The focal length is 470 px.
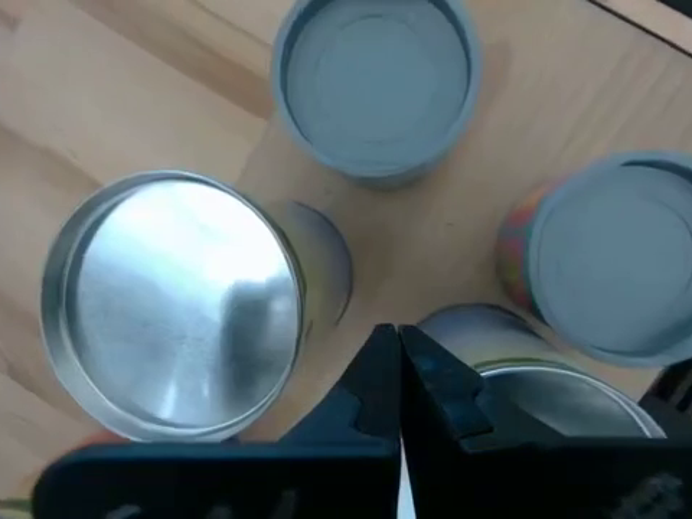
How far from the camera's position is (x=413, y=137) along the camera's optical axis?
0.479ft

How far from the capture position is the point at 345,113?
15.0 cm

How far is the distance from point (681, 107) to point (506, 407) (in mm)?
184

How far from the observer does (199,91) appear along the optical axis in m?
0.373

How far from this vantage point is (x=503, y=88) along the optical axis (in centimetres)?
19.7

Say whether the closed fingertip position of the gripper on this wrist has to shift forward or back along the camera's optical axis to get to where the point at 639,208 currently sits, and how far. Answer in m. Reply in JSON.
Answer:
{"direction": "forward", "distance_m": 0.027}

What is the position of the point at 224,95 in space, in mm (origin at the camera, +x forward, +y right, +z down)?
(370, -96, -129)

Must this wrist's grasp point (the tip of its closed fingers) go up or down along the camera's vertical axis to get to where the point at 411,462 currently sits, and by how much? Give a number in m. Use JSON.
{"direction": "down", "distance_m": 0.019}

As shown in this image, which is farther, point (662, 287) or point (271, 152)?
point (271, 152)

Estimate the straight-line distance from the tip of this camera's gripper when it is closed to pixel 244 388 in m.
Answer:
0.039

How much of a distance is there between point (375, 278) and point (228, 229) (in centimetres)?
10.6

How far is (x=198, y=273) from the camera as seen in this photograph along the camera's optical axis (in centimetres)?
11.3

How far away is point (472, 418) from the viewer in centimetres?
6.4

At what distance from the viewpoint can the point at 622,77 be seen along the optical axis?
0.189 m

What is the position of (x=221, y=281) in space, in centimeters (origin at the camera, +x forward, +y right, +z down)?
(11.2, -3.0, 0.5)

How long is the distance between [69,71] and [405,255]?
350mm

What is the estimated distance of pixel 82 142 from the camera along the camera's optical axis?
389mm

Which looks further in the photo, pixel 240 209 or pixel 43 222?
pixel 43 222

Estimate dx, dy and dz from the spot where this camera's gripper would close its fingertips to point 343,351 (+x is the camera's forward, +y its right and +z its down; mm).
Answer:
(103, -14, 22)

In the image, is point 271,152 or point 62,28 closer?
point 271,152

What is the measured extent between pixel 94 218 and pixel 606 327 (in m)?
0.145

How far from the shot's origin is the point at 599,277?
0.138 metres

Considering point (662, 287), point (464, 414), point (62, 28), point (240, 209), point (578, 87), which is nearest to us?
point (464, 414)

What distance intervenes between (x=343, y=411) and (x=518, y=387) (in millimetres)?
59

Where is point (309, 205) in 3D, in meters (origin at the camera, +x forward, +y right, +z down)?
(0.206, -0.016, -0.024)

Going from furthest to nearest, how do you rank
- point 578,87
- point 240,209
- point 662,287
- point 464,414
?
point 578,87, point 662,287, point 240,209, point 464,414

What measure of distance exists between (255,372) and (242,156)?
28.6cm
